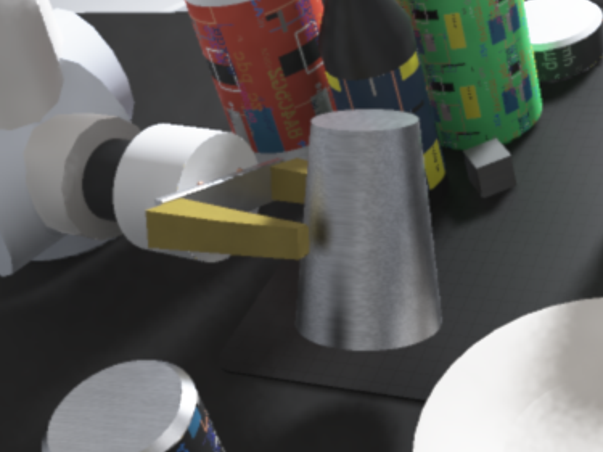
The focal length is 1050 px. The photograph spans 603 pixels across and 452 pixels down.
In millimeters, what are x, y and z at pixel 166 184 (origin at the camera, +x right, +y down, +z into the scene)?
(-72, -23, 570)

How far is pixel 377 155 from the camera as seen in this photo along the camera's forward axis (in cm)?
50.1

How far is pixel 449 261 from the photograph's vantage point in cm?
64.9

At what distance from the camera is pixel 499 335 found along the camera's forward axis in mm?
558

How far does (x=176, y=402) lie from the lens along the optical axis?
43.5cm

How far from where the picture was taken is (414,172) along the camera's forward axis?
20.18 inches

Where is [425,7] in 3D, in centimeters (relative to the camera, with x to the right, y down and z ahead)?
(8.0, -14.2, 67.1)

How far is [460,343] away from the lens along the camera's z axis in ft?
1.933

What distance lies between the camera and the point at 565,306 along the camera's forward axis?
0.561 metres

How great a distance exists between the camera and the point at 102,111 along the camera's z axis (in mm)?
661

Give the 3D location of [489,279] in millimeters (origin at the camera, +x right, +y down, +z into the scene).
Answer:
(113, 32, 625)

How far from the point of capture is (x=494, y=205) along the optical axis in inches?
26.83
